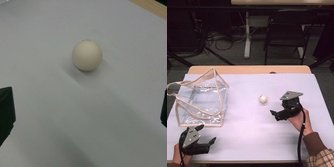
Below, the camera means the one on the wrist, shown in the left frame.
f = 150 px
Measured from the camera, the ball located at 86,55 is 0.19 meters away.
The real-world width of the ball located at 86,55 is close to 0.04 meters.
